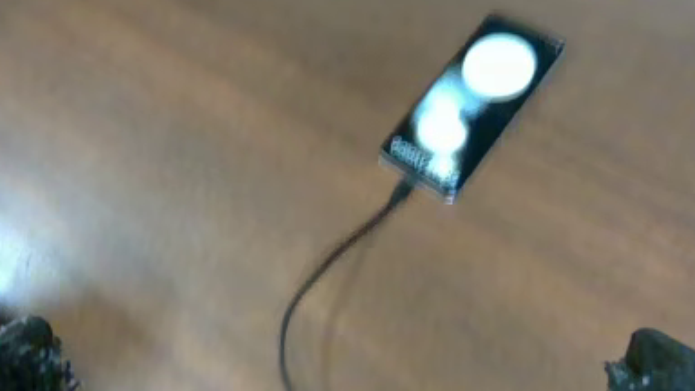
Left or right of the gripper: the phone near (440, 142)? right
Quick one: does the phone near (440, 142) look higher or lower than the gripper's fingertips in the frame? higher
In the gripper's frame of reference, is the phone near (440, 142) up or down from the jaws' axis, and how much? down: 4.7 inches
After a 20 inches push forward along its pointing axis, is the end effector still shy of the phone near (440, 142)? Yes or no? no
